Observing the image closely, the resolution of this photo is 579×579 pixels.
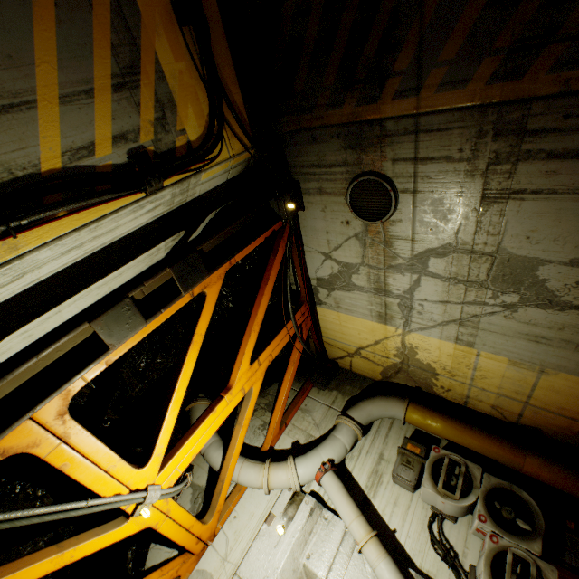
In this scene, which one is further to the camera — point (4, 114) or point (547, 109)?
point (547, 109)

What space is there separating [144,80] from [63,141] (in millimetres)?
1071

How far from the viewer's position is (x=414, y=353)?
607 cm

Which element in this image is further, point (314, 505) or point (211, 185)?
point (314, 505)

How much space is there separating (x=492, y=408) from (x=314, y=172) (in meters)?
5.73

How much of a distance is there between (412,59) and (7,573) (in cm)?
695

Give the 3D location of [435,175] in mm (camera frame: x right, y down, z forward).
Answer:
(1946, -1524, 3855)

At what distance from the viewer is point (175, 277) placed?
368cm

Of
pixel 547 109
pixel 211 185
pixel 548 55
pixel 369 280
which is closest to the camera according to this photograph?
pixel 548 55

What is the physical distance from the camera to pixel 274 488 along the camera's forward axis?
555 centimetres

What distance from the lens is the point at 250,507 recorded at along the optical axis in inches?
231

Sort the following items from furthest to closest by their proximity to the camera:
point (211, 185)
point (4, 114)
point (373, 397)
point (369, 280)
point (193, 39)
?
point (373, 397) > point (369, 280) > point (211, 185) > point (193, 39) > point (4, 114)

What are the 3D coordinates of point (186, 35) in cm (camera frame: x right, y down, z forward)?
(-115, -284, 324)

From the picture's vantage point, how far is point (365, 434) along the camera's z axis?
6.50 m

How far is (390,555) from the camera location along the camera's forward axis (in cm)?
450

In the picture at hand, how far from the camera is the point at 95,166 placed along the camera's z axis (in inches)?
110

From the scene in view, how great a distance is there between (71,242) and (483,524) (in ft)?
22.1

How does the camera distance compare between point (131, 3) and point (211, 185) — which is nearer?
point (131, 3)

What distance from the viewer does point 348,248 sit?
540 cm

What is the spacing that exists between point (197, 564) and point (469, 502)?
4926mm

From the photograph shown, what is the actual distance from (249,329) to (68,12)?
4.34 metres

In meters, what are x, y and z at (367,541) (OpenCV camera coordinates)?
(1.25, 4.01, 4.61)

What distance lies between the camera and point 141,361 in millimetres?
5379
